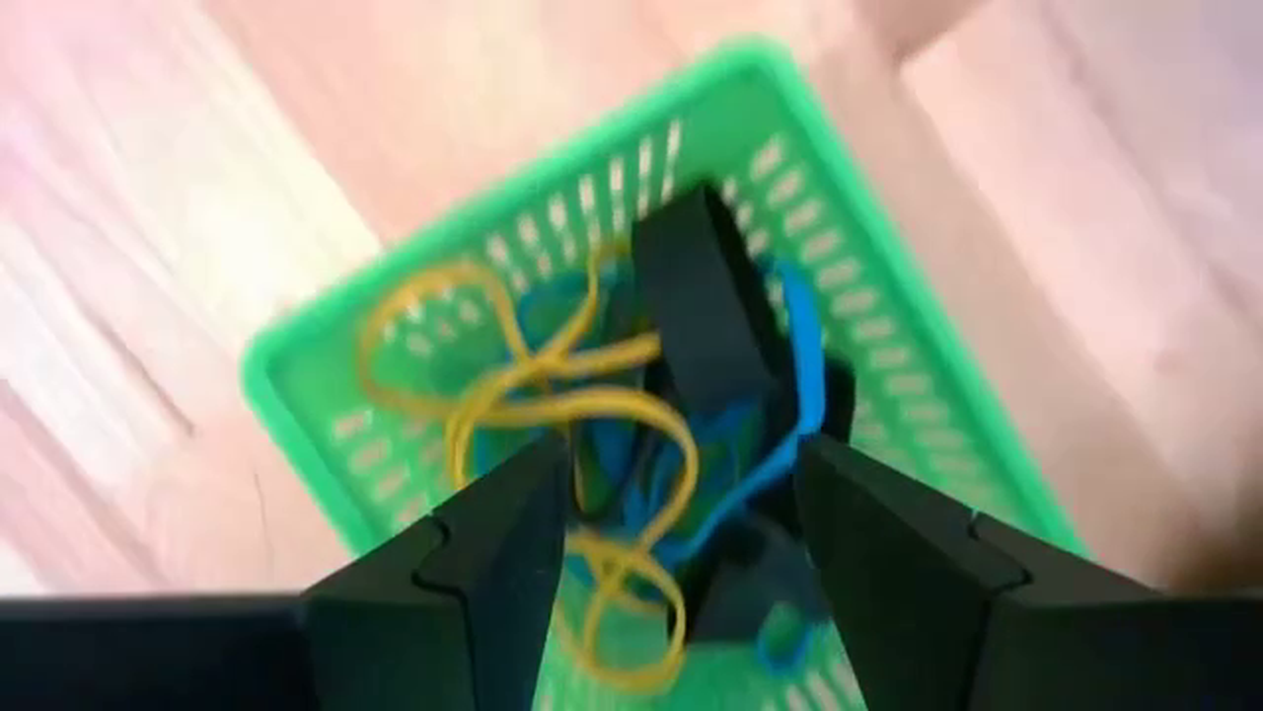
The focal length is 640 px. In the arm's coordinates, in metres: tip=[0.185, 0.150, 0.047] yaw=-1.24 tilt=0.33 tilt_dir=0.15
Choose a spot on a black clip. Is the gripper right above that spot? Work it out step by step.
Black clip: pixel (703, 315)
Spot straight below the gripper: (669, 433)
Error right in the image ≈ 0.006 m
Error up in the image ≈ 0.026 m
Image right, in the arm's axes = (cos(yaw), sin(yaw)) = (cos(-1.24), sin(-1.24)) = (0.325, -0.946)
Image up, in the arm's axes = (-sin(yaw), cos(yaw)) = (0.946, 0.325)
Move = error right × image right + error up × image up = 0.006 × (0.325, -0.946) + 0.026 × (0.946, 0.325) = (0.027, 0.003) m
Goal = tip + move = (0.185, 0.150) + (0.027, 0.003) = (0.212, 0.153) m
Length of the move = √(0.027² + 0.003²) = 0.027 m
Lined up (within 0.02 m)? 0.027 ≥ 0.02, so no
